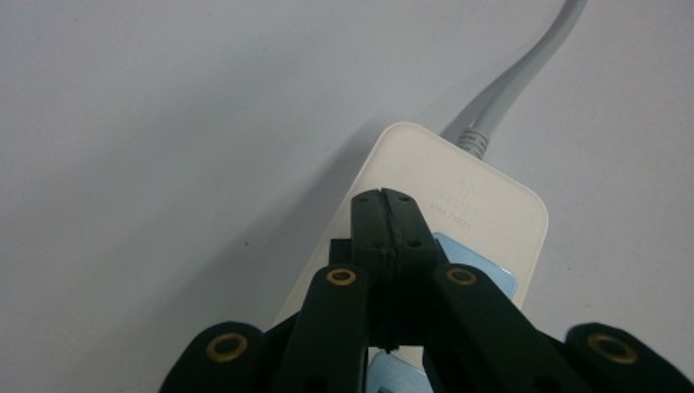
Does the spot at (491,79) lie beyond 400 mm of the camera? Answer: Nope.
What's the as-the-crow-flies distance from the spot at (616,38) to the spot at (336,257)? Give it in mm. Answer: 212
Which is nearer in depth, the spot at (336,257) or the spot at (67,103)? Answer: spot at (336,257)
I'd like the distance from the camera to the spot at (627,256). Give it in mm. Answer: 164
